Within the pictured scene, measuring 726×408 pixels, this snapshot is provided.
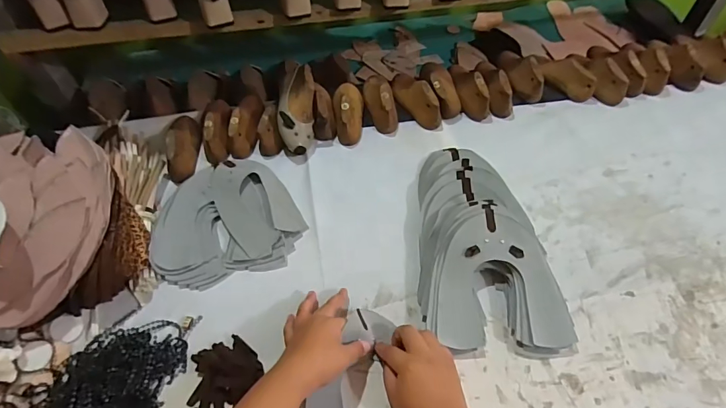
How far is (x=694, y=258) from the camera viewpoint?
0.574 metres

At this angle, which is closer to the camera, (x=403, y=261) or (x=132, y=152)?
(x=403, y=261)

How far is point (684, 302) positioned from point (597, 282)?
0.101 metres

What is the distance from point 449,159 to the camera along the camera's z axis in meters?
0.659

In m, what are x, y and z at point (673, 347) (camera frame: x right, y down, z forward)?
(0.364, 0.169, 0.502)

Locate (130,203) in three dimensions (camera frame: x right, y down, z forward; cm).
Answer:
(-32.5, 0.0, 59.9)

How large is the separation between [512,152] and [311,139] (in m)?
0.324

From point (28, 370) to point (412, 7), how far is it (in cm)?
78.9

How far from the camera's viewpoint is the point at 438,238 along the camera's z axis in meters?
0.565

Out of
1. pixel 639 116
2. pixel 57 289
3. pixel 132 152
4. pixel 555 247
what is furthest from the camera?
pixel 639 116

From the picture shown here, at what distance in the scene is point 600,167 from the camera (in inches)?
26.50

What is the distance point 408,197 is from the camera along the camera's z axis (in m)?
0.642

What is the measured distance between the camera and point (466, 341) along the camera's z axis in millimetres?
501

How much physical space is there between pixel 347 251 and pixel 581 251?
32.0 cm

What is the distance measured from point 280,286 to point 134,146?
347mm

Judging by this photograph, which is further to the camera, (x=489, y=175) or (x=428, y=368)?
(x=489, y=175)

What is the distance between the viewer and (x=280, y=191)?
0.641m

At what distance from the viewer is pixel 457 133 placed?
2.346 ft

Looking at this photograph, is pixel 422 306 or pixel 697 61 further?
pixel 697 61

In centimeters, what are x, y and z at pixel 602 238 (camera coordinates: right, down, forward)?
(33.5, 4.8, 59.8)

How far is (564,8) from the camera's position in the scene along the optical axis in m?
1.190

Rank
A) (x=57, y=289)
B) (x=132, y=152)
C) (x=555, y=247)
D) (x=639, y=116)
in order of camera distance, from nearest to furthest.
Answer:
(x=57, y=289), (x=555, y=247), (x=132, y=152), (x=639, y=116)

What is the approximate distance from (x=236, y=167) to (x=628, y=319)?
568 mm
